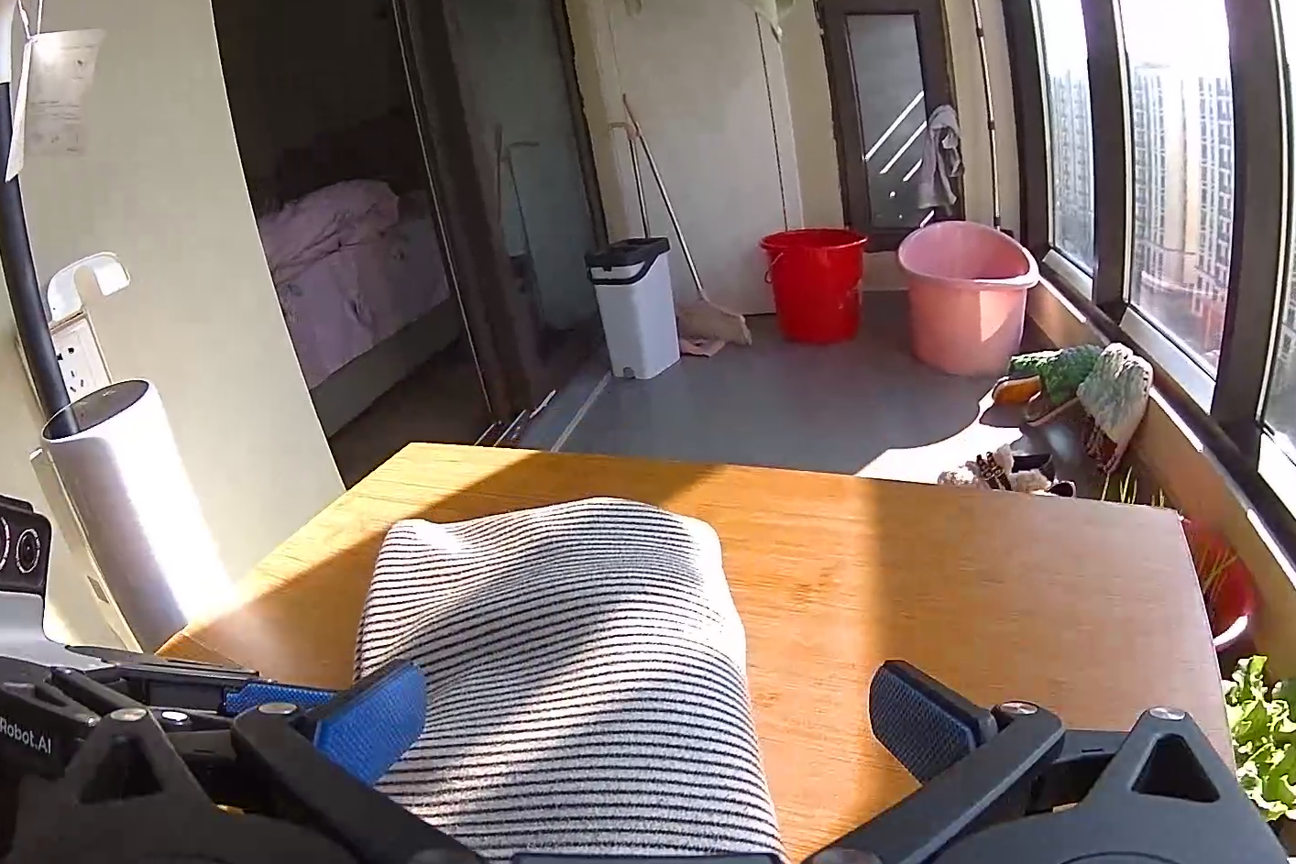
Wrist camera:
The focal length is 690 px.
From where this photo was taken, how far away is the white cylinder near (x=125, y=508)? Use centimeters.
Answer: 38.2
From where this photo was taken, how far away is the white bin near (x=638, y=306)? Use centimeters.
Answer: 186.6
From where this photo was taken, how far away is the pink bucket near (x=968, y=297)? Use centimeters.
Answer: 159.2
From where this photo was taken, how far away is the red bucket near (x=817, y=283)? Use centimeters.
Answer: 193.5
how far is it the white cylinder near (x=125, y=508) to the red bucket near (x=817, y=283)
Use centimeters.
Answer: 191.0
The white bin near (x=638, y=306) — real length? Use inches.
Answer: 16.4
